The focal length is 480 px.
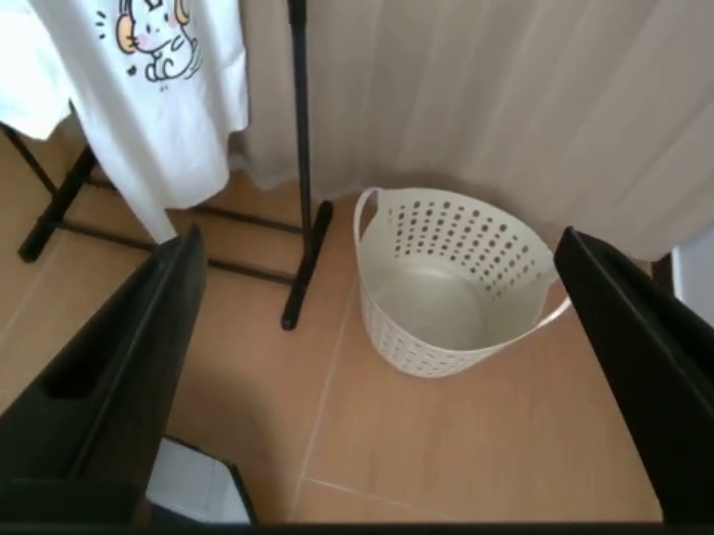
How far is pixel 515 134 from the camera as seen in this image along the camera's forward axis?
3.535 feet

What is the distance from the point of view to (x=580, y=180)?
114.1 cm

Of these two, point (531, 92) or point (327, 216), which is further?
point (327, 216)

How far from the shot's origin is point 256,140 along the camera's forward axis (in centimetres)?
125.7

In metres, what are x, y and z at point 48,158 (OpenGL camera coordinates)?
(-0.901, 0.320, -1.361)

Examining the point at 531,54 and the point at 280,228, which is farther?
the point at 280,228

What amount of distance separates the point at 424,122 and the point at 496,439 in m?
0.760

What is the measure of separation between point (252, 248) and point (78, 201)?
505 millimetres

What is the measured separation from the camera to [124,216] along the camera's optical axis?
4.253ft

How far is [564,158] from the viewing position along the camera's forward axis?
3.608ft

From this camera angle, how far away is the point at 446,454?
3.550 ft

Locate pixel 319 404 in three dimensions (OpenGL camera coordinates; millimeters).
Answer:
(-88, -324, -1121)

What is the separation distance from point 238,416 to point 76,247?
64.3cm

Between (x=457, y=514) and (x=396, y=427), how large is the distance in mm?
224

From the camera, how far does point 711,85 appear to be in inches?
34.04

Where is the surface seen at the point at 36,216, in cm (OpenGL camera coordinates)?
(-88.5, 14.2, -128.7)

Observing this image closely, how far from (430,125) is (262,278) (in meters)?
0.573

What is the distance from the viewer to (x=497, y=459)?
108.9 centimetres

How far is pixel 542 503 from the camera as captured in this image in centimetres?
105.3

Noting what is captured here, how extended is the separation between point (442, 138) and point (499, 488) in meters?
0.812
